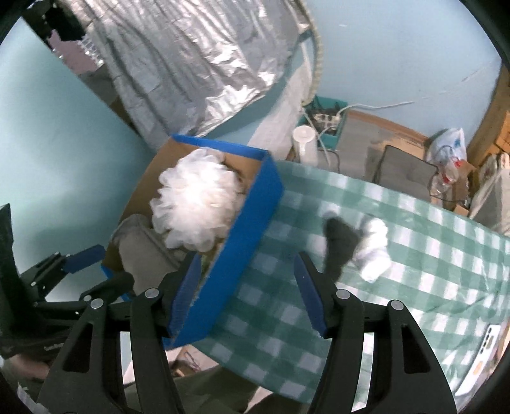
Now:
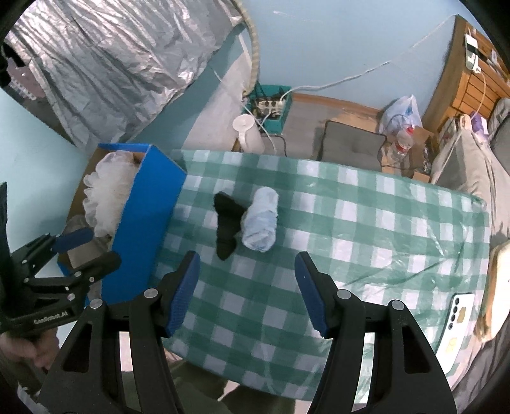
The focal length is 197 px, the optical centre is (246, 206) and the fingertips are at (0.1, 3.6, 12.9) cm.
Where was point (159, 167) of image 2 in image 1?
[269, 179]
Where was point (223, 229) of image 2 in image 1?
[335, 258]
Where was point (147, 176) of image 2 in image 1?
[260, 189]
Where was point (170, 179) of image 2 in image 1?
[273, 193]
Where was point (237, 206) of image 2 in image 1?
[353, 235]
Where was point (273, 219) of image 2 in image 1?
[388, 253]
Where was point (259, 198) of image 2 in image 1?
[377, 230]
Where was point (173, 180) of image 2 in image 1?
[274, 194]
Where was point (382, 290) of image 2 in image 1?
[446, 319]
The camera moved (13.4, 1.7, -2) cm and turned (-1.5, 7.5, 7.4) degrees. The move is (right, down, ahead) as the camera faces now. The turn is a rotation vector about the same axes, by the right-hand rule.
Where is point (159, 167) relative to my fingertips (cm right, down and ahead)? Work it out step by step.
Same point in image 1: (269, 179)
Lens distortion: too large to triangulate
Depth ≈ 30.2 cm
Right of the camera ≈ -14.7 cm
Down from the camera ≈ -6.6 cm
From the fingertips = (right, down, depth) − fingertips = (-14.7, -6.6, 30.2) − (0.1, 3.6, 12.9) = (-14.8, -10.2, 17.3) cm
Between the fingers? no
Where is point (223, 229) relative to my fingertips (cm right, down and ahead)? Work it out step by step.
Same point in image 1: (335, 258)
Lens distortion: too large to triangulate
Depth ≈ 28.5 cm
Right of the camera = (x − centre x) × depth ÷ focal length = (223 − 246) × 28.5 ÷ 197 = -3.3 cm
Down from the camera = (y − centre y) × depth ÷ focal length = (229 − 206) × 28.5 ÷ 197 = 3.3 cm
From the fingertips = (right, down, depth) − fingertips = (-3.3, 3.3, 28.5) − (0.1, 3.6, 12.9) = (-3.4, -0.3, 15.6) cm
Between the fingers? no
